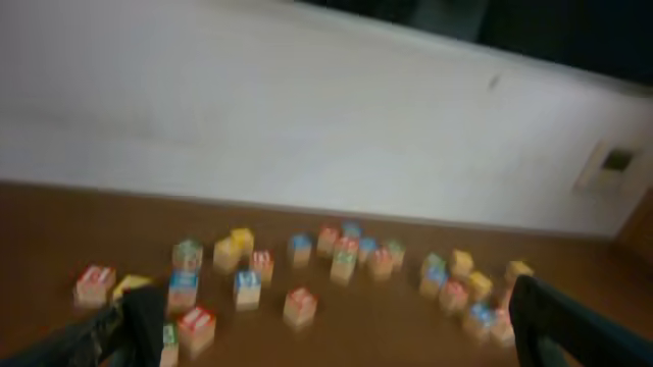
- How far across, left or right, is the block located at 196,324 from the jaws?
- 5.6 inches left.
- For alignment with the wooden cube located at 185,279, would you move the gripper left or right?
- Left.
- If the hand keeps moving straight where it points, how far until the fingertips are level with the block located at 196,324?
- 7.3 inches.
- I need the approach-axis distance from the fingertips to the wooden cube located at 185,279.
- 9.8 inches.
- Does pointing the jaws straight at the block located at 196,324 require an upward or a downward shift in the gripper camera image?
- Down.
